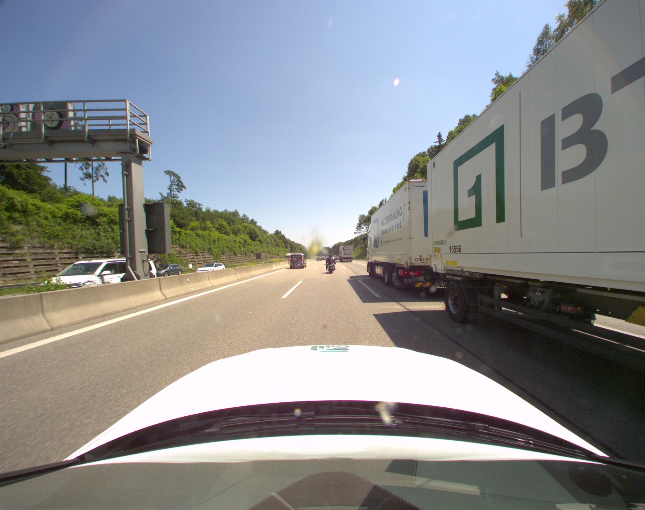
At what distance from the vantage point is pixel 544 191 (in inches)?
120

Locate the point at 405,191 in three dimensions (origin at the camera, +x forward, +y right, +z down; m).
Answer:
(8.53, 2.77, -2.17)

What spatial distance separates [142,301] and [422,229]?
9.15 m

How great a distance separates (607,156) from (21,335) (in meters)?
9.25

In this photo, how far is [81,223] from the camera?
98.1 feet

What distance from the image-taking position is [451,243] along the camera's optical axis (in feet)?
17.8

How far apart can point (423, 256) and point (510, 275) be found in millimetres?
3852

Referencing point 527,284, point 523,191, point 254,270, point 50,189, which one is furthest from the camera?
point 50,189

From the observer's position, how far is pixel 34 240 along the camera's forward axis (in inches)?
961

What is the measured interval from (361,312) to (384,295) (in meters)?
2.80

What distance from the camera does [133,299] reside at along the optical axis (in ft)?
24.4

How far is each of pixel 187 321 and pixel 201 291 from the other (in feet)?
17.7

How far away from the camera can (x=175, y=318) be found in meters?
6.13

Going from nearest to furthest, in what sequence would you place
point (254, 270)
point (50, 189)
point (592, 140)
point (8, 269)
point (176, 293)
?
point (592, 140), point (176, 293), point (254, 270), point (8, 269), point (50, 189)

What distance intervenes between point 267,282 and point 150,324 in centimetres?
852

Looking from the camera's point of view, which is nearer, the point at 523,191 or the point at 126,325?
the point at 523,191

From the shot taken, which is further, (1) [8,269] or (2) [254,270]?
(1) [8,269]

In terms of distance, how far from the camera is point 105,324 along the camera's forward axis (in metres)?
5.60

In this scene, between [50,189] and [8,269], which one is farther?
[50,189]

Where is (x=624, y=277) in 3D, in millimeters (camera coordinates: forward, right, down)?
(2239, 2761, 219)

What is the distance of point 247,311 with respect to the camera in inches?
263

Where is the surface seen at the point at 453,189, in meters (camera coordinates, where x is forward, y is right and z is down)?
(5.30, 2.77, -1.40)

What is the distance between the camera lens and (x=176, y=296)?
9.28 meters
